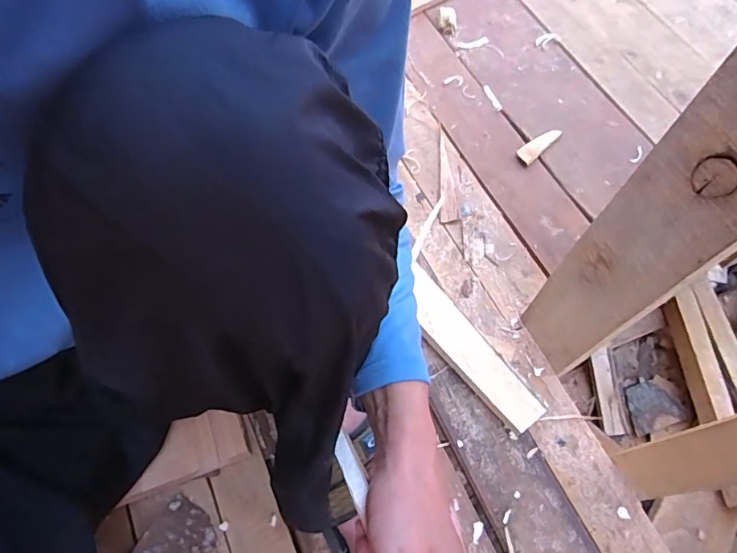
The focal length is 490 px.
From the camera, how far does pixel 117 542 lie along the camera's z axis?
509 millimetres

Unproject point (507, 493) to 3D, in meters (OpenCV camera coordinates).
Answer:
(0.157, 0.246, 0.549)

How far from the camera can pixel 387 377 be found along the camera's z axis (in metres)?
0.33

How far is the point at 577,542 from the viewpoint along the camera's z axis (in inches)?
20.65

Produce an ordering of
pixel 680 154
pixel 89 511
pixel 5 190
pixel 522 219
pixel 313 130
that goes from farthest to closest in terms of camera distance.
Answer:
pixel 522 219 → pixel 89 511 → pixel 680 154 → pixel 5 190 → pixel 313 130

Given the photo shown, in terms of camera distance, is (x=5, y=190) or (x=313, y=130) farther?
(x=5, y=190)

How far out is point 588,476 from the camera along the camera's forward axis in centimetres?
56.5

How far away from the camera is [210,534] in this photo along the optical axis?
1.700ft

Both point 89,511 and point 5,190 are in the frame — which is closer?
point 5,190

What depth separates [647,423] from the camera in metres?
0.92

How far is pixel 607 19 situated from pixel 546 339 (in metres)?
0.76

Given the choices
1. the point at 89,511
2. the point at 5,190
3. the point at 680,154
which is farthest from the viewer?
the point at 89,511

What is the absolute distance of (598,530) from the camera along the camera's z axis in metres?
0.54

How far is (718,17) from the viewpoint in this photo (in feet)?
3.42

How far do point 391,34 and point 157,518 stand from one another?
1.693 feet

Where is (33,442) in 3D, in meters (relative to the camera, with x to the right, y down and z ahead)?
(-0.269, 0.133, 0.395)

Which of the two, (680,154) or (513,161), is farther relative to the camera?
(513,161)

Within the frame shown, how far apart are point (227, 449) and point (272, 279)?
43.3cm

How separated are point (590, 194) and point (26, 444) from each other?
0.77 meters

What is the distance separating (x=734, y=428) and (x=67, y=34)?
0.51 metres

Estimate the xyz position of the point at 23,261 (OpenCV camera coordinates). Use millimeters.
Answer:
(-192, -8, 278)

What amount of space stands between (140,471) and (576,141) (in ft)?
2.55

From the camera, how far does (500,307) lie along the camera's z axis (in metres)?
0.67
